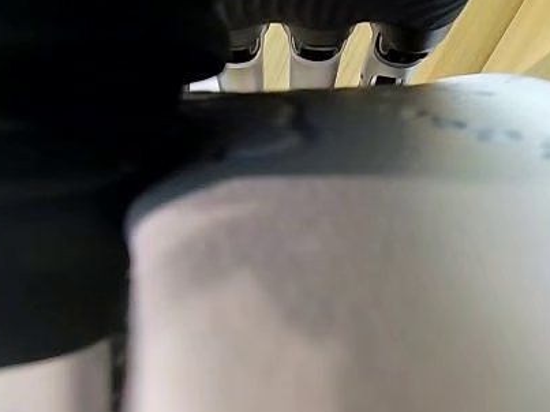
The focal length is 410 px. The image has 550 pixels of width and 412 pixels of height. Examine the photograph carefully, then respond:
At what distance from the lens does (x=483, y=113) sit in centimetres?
7.9

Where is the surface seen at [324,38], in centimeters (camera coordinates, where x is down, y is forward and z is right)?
(-3.8, 9.1, 1.1)

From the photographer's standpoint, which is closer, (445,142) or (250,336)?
(250,336)

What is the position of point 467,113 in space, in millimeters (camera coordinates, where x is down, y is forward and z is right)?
(-18, 79, 37)

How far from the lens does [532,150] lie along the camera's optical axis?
7.4 centimetres

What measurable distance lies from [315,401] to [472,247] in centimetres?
3.2

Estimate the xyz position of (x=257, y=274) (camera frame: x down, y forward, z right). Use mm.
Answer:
(9, 57, -2)

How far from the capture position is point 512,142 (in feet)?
0.245

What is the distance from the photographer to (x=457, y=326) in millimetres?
53

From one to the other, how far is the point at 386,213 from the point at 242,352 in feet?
0.098

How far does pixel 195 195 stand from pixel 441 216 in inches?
1.51

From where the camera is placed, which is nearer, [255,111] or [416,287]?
[416,287]

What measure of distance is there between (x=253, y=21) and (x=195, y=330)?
0.053 metres

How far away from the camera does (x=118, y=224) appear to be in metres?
0.056

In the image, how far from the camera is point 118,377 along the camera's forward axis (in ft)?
0.204

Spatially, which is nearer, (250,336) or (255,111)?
(250,336)

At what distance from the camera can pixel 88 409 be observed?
0.062 m

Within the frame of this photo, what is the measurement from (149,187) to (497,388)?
5.3 cm

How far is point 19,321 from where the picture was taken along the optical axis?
55 mm

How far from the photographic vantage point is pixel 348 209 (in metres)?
0.064

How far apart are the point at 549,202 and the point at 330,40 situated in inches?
2.18
